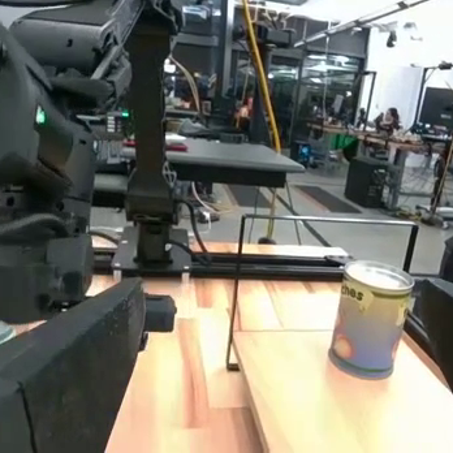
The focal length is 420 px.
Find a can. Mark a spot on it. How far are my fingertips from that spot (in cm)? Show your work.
Where the fingertips would meet: at (290, 292), depth ~ 10.9 cm
Can: at (375, 294), depth ~ 39.0 cm
Ahead = object depth - fingertip depth = 39.0 - 10.9 = 28.1 cm
Right of the fingertips ~ 10.6 cm
Down from the fingertips ~ 5.1 cm
Total distance = sqrt(ahead**2 + right**2 + down**2) = sqrt(28.1**2 + 10.6**2 + 5.1**2) = 30.5 cm
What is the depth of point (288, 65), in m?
5.05
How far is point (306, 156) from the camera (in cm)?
531.5
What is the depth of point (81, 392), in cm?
7.3
